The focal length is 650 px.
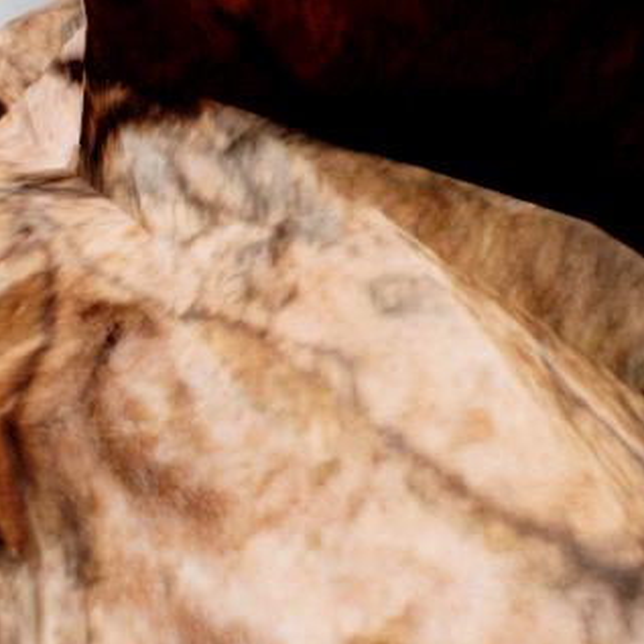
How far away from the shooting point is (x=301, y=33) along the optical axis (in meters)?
4.19

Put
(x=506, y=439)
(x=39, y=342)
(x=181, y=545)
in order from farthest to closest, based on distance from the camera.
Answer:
(x=39, y=342), (x=181, y=545), (x=506, y=439)

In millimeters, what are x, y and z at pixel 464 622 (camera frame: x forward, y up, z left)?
(2897, -1181, -525)

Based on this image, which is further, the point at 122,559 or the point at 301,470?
the point at 122,559

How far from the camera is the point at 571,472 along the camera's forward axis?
3.02 m

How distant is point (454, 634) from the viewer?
291cm

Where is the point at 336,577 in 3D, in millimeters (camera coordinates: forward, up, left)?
(3086, -1121, -29)

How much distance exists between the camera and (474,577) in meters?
2.89

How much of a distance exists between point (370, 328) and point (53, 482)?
6.44 ft

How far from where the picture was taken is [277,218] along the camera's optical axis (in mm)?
4213

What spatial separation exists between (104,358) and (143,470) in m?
0.76

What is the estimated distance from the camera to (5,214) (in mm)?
4773

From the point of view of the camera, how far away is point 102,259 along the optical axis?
14.4 feet

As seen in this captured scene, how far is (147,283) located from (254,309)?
90 cm

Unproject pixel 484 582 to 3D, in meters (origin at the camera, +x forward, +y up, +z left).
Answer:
(2.87, -1.01, -0.60)

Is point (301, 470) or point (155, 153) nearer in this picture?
point (301, 470)

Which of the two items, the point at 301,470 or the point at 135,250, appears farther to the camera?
the point at 135,250

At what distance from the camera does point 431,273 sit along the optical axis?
3.73 meters

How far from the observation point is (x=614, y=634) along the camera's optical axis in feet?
8.91

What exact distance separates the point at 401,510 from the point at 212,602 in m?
1.07

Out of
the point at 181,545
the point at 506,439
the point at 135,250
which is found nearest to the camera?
the point at 506,439

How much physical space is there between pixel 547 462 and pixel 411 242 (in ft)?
4.59

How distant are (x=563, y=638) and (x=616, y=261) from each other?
7.69 feet
